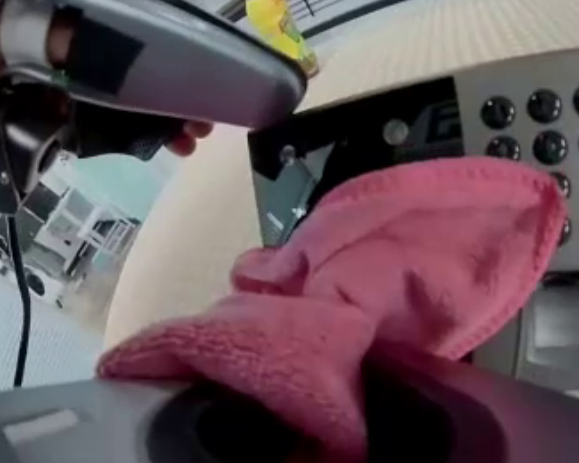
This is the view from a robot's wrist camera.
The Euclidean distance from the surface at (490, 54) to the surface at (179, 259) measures 48.9 centimetres.
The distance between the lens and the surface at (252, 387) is 6.1 centimetres.
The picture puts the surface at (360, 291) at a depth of 7.2 centimetres.
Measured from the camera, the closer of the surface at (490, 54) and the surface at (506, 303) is the surface at (506, 303).
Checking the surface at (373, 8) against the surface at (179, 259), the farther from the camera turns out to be the surface at (373, 8).
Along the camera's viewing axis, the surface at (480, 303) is 6.2 centimetres out.
